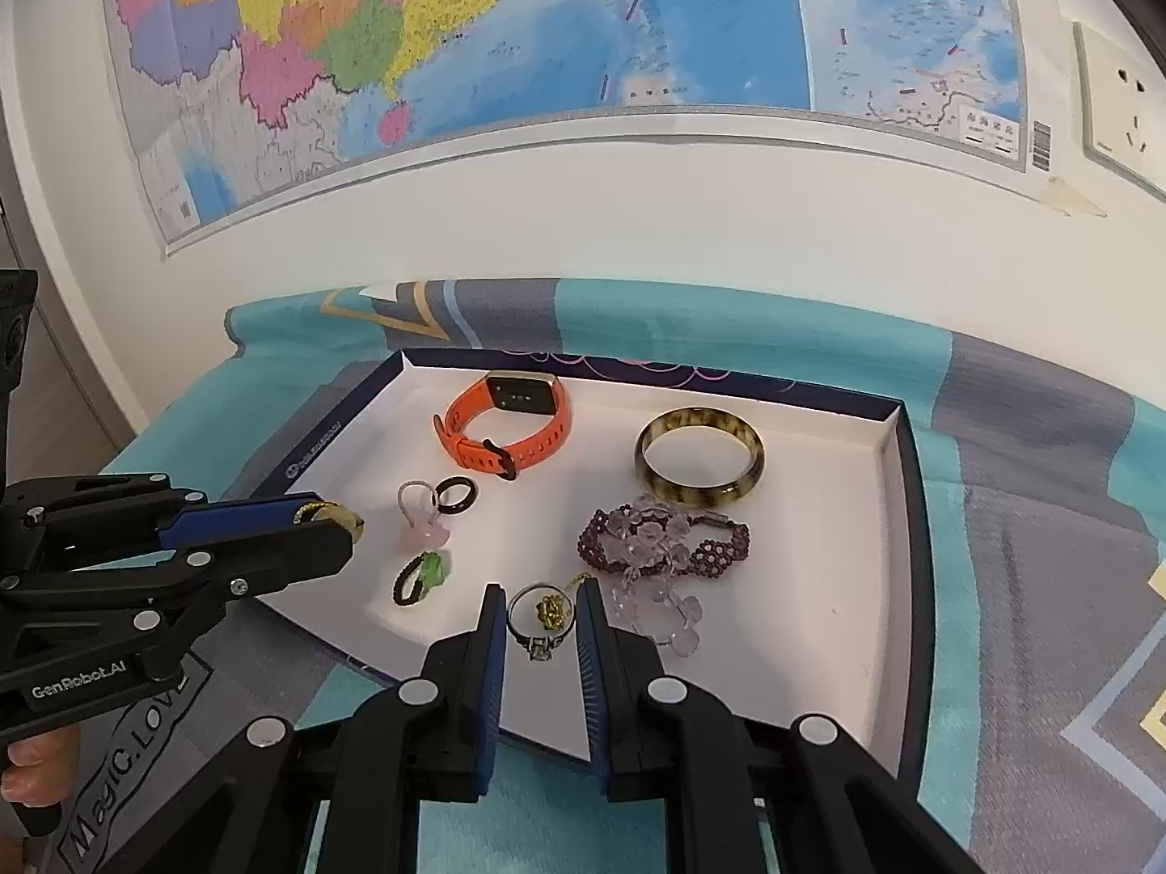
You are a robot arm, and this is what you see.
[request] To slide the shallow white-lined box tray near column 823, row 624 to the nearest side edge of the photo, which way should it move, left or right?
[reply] right
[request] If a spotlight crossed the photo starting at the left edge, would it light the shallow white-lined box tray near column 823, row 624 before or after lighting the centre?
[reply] after
